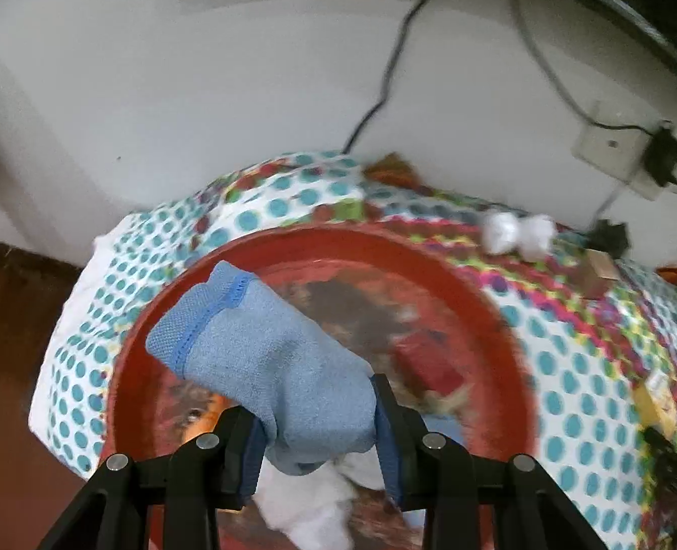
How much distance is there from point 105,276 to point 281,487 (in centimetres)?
53.2

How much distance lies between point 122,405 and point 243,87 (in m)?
0.382

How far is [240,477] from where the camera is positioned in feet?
0.202

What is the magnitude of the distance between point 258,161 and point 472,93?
0.310 meters

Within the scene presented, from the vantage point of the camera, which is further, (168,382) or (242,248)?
(242,248)

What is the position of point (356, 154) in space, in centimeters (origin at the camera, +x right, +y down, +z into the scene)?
(2.5, -16.1, 39.4)

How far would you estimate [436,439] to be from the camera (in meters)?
0.074

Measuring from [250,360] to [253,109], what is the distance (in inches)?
14.91

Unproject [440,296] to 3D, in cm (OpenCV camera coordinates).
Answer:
(9.6, 1.9, 28.0)

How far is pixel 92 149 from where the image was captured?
45.2cm

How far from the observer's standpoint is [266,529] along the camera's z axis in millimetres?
158

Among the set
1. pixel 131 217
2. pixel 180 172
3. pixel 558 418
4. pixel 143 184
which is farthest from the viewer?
pixel 131 217

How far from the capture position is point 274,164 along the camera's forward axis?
36.3 cm

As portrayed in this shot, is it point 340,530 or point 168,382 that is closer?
point 340,530

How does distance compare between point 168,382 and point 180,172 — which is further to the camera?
point 180,172

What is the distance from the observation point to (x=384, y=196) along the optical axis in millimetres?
370

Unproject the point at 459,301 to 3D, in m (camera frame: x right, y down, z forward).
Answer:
(0.108, 0.022, 0.264)

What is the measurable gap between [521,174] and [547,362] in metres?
0.239

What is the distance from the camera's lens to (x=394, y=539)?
0.157 m

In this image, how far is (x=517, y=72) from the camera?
0.245 meters

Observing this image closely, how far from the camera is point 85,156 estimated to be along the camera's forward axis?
468 millimetres

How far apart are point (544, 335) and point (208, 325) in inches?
12.00

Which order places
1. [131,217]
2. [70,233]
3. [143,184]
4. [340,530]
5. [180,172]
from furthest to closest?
[70,233], [131,217], [143,184], [180,172], [340,530]
